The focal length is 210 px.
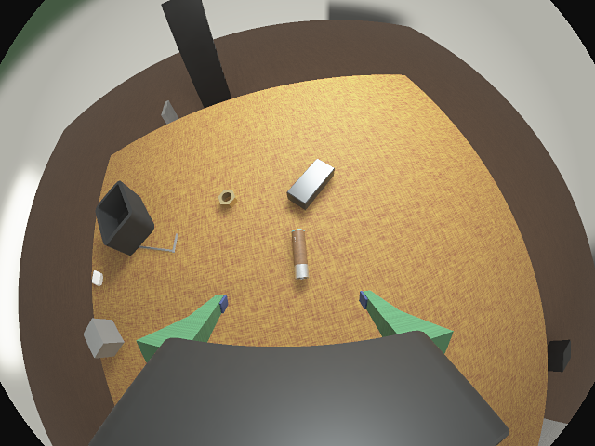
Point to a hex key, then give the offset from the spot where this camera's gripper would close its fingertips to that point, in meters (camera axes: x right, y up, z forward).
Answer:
(163, 249), offset (-0.216, 0.016, 0.139)

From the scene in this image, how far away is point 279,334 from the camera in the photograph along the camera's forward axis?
9.65 inches

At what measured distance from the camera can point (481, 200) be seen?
30.1cm

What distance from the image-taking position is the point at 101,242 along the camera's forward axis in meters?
0.308

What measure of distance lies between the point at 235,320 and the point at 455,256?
344mm

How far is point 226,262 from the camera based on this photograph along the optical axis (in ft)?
0.935

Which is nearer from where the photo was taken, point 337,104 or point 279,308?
point 279,308

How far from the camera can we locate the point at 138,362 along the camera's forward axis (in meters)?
0.222

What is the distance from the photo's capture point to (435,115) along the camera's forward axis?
392 millimetres

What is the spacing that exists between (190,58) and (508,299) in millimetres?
2136

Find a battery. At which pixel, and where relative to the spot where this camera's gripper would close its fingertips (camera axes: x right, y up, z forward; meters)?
[299, 255], offset (0.006, 0.018, 0.113)

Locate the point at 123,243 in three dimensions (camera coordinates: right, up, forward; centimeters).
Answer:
(-29.1, -3.5, 26.5)

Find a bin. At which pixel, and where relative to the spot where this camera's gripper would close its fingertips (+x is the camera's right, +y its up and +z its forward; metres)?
(116,213), offset (-0.360, 0.079, 0.158)

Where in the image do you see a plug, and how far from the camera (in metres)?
(97, 278), 0.267 metres

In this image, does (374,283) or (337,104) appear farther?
(337,104)

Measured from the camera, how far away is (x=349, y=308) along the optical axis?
0.253 meters

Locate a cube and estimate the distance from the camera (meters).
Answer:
[103, 338], 0.195 meters

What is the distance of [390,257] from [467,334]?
0.190 m

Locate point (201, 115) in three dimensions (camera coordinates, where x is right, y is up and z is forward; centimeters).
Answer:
(-23.0, 25.6, 41.9)

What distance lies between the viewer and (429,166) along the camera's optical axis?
1.090 feet

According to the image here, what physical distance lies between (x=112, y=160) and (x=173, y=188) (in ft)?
0.986

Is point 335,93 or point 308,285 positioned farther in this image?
point 335,93

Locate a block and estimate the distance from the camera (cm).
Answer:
[310, 184], 30.0 cm
